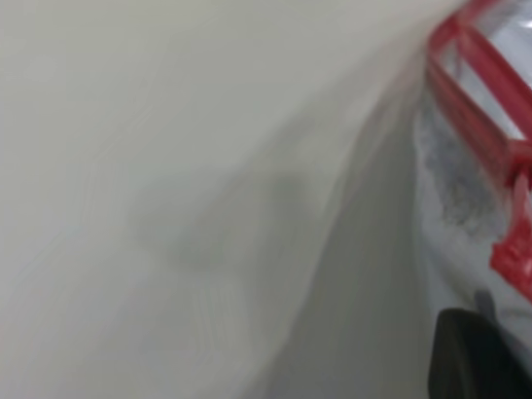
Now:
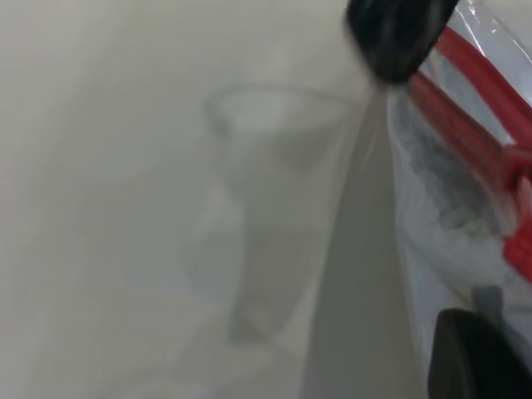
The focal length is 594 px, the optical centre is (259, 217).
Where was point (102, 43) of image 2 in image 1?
out of view
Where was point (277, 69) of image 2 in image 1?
out of view
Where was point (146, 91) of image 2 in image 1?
out of view
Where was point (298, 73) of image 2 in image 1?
out of view
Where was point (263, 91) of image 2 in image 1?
out of view
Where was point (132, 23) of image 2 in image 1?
out of view
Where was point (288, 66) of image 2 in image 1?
out of view
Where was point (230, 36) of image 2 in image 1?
out of view
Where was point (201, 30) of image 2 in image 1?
out of view
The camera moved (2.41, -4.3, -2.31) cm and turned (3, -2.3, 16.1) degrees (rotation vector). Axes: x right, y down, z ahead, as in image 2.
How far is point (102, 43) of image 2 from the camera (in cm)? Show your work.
Match in image 1: out of view, so can't triangulate
Estimated depth ~ 29.6 cm
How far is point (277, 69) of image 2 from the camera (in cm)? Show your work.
Match in image 1: out of view, so can't triangulate
Estimated depth ~ 29.4 cm
